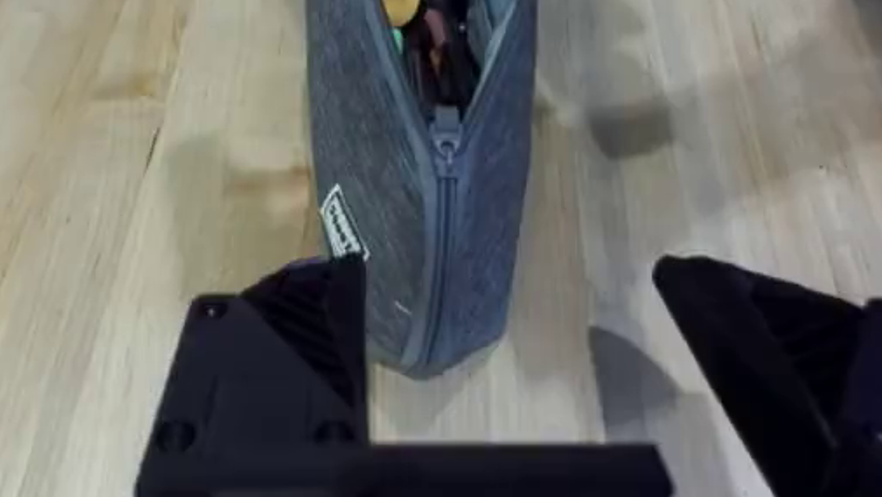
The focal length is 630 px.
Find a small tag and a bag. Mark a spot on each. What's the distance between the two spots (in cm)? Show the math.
Small tag: pixel (340, 225), depth ~ 26.6 cm
Bag: pixel (420, 177), depth ~ 22.2 cm
Gap across the image ~ 3.5 cm
Depth gap = 26.6 - 22.2 = 4.4 cm
Total distance = sqrt(gap across the image**2 + depth gap**2) = sqrt(3.5**2 + 4.4**2) = 5.6 cm
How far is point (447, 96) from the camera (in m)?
0.309
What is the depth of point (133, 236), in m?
0.323
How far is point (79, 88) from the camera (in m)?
0.374
